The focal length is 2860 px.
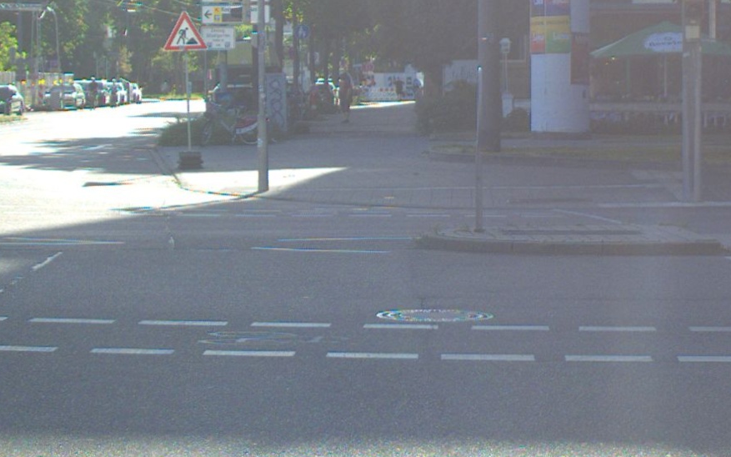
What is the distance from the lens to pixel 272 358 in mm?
16367

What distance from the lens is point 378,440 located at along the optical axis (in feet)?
42.2

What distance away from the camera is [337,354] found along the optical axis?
16627mm

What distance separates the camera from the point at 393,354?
1663 centimetres

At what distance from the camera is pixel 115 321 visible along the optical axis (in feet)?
60.6

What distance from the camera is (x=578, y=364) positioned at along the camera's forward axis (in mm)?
16319

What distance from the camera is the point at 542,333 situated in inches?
709

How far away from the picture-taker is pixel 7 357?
16157 mm

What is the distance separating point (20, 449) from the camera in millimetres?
12280
